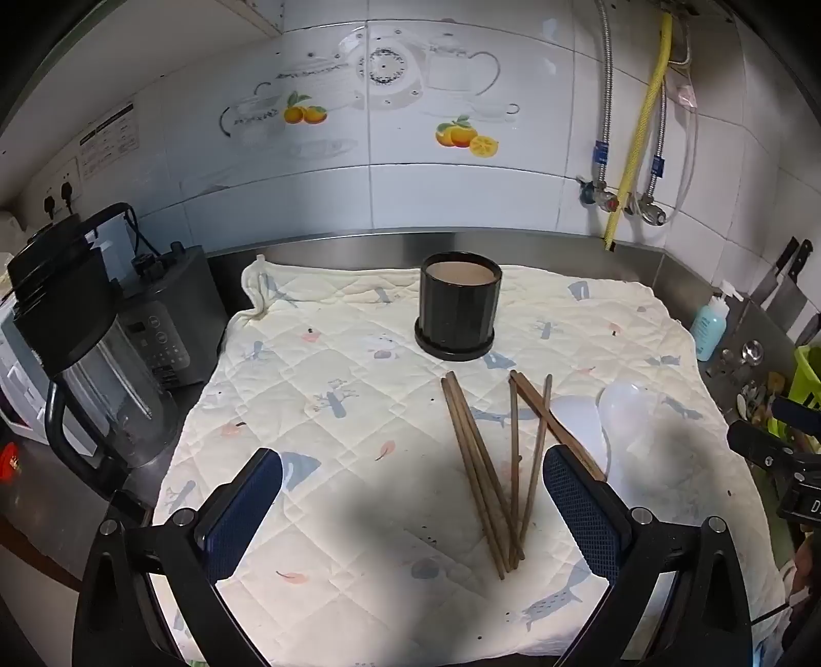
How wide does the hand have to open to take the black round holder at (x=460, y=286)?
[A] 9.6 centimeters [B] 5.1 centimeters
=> [A]
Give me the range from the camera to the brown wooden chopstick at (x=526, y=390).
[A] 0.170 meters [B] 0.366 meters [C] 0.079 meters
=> [B]
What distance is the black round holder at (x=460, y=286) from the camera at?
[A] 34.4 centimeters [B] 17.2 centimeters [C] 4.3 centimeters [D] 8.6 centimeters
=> [A]
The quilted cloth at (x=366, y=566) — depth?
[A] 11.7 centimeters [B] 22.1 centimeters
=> [B]
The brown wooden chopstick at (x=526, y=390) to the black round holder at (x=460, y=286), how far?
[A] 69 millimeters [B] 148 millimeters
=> [B]
